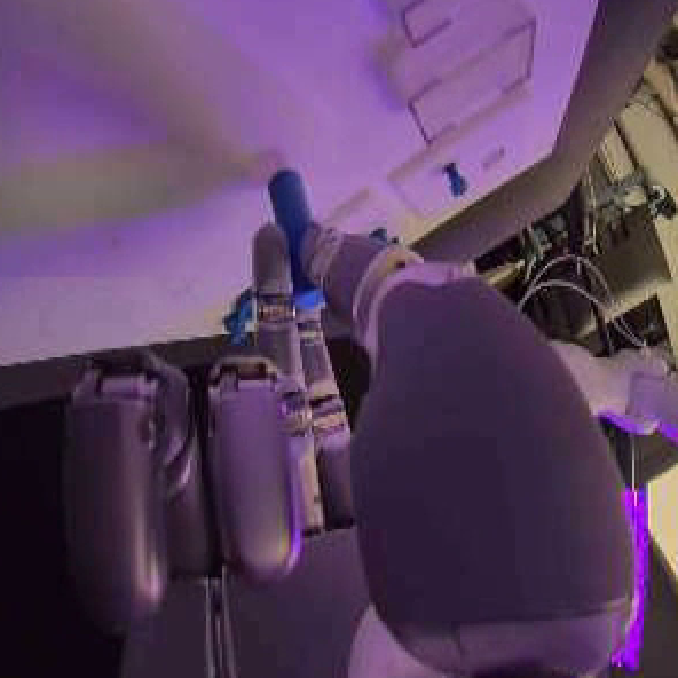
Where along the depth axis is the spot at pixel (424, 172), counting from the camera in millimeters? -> 217 millimetres
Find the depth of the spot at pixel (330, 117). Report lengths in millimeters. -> 137 millimetres
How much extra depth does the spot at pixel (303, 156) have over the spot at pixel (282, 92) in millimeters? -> 41 millimetres
